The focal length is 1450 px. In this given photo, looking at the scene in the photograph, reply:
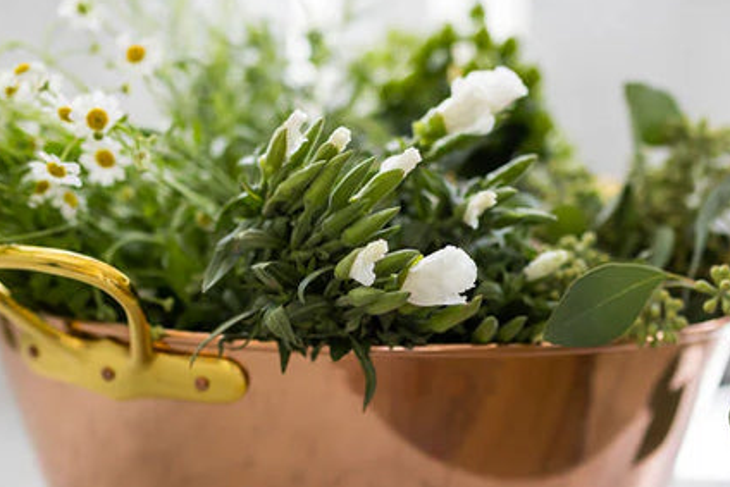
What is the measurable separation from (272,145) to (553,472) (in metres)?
0.19

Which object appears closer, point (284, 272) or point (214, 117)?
point (284, 272)

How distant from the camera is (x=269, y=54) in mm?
893

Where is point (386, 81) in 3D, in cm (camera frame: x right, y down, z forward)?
(1, -10, 90)

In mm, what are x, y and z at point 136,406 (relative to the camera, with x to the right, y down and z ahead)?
(-98, 70, 623)

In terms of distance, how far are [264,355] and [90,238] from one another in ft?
0.42

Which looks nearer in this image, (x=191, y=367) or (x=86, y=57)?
(x=191, y=367)

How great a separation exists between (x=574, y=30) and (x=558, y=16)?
2 cm

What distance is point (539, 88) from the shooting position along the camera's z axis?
897 millimetres

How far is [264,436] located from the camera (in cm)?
60

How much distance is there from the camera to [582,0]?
1255 millimetres

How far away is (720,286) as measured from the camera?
0.58 meters

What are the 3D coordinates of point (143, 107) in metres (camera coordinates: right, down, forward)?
(-0.17, -0.10, 1.10)

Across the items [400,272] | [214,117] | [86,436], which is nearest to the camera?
[400,272]

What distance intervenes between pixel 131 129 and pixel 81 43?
443 millimetres

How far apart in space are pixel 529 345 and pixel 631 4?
29.7 inches

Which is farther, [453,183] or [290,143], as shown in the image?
[453,183]

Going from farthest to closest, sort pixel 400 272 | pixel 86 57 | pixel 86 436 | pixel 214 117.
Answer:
pixel 86 57, pixel 214 117, pixel 86 436, pixel 400 272

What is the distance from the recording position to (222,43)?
0.88m

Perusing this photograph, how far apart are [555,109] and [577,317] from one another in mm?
705

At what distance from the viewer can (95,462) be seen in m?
0.65

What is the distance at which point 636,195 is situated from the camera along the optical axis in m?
0.75

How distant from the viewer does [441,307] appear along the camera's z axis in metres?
0.58
